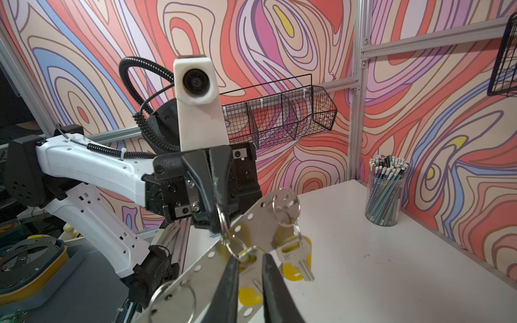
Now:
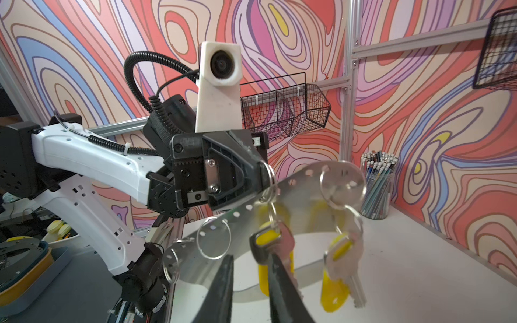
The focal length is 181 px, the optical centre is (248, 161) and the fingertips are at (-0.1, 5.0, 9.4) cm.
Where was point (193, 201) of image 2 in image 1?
[181, 215]
